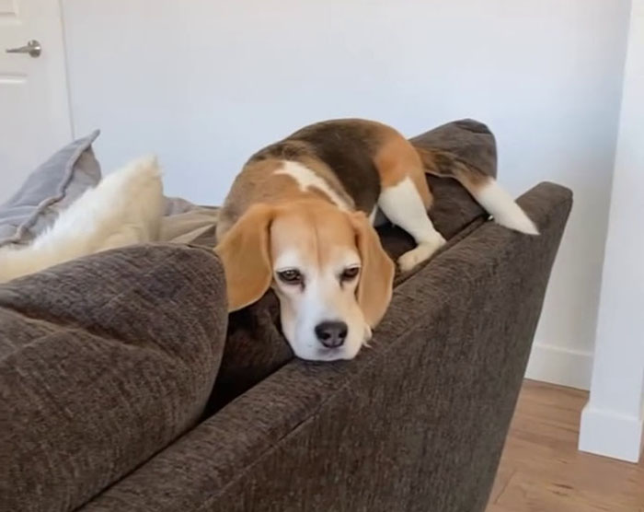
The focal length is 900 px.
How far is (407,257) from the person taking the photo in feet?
4.70

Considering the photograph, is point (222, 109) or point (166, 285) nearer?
point (166, 285)

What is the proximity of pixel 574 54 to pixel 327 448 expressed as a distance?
1923 millimetres

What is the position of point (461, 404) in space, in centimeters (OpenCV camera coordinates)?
(21, 22, 135)

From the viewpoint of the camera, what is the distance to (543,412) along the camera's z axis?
2.64 m

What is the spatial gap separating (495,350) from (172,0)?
2119 mm

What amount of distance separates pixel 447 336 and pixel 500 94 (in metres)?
1.63

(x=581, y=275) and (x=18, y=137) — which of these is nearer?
(x=581, y=275)

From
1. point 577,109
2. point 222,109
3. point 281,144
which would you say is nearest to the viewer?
point 281,144

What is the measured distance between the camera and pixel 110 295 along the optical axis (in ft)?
2.72

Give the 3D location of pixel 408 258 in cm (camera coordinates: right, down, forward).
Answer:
(14, 0, 143)

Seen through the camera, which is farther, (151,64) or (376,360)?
(151,64)

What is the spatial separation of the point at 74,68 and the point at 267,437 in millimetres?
2847

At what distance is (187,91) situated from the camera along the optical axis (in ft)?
10.5

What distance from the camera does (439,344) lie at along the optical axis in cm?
119

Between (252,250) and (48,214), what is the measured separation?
48 centimetres

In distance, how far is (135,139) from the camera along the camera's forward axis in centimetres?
337

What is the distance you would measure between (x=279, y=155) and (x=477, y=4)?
1.21m

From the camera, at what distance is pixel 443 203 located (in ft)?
5.68

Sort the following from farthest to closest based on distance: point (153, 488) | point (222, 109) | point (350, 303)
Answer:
point (222, 109)
point (350, 303)
point (153, 488)

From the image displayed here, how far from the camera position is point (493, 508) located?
85.1 inches

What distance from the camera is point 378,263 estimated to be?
4.13ft

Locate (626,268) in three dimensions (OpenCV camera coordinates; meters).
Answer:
(0.77, 0.03, 2.29)
